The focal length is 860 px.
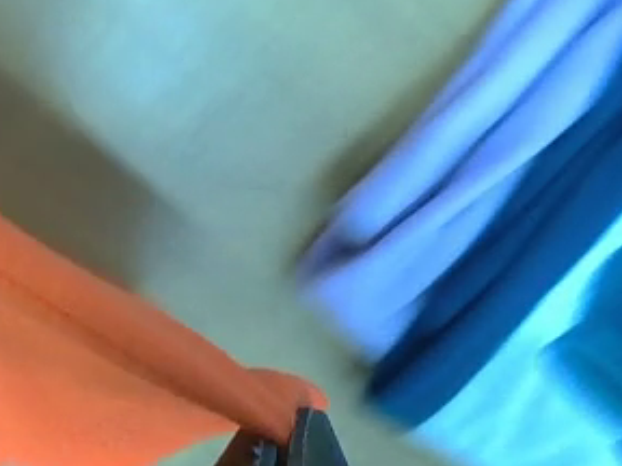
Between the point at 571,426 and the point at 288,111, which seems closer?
the point at 288,111

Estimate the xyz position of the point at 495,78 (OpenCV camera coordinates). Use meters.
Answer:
(0.045, -0.037, 0.213)

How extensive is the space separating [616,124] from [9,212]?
0.491 ft

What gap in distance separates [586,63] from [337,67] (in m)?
0.06

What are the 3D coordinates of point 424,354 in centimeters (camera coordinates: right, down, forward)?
(3.1, 3.3, 23.0)

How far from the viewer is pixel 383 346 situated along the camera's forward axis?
0.23 m

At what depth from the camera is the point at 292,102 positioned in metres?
0.21

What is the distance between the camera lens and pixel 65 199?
201 mm

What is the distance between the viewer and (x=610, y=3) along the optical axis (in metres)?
0.22

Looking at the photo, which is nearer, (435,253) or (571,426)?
(435,253)

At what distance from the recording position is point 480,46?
22.0 centimetres

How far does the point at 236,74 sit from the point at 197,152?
0.067 feet

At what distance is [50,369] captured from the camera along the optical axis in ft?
0.66

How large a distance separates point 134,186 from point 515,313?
4.12 inches

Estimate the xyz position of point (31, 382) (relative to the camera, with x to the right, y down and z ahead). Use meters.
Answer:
(-0.067, 0.036, 0.203)

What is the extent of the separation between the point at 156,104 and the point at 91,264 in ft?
0.14

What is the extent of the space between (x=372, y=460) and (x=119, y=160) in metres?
0.13

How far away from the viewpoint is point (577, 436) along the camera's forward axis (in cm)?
24.8

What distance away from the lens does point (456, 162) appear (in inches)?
8.50

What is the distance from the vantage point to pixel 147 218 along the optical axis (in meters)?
0.21

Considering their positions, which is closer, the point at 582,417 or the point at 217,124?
the point at 217,124
